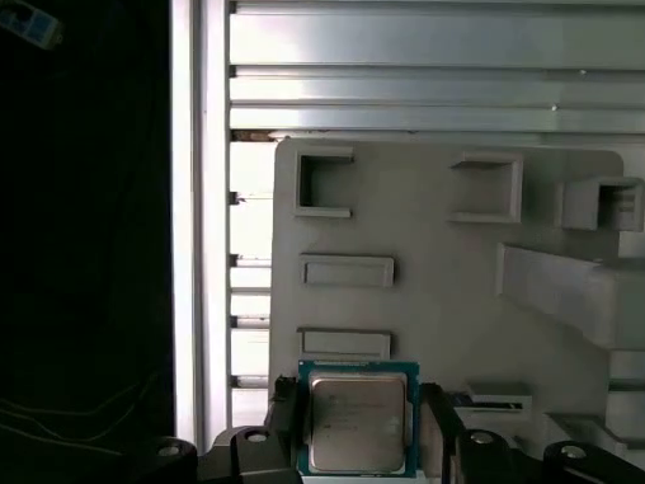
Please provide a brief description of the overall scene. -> The photograph looks down on a grey fixture plate with several raised holders, resting on a slatted metal surface. At the bottom, black gripper fingers are positioned on either side of a square computer processor. The area to the left is dark, with a few thin cables faintly visible.
The grey tray at (441,285) — depth? (Unit: inches) Round it. Just the number. -> 12
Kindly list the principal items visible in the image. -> Processor, gripper fingers, grey fixture plate, metal rails, thin cables.
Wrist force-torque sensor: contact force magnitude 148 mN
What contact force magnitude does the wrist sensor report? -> 148 mN
the cpu at (358,421) vs point (34,10), which is further away -> point (34,10)
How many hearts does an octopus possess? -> An octopus possesses three hearts.
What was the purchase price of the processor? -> The photo cannot show that.
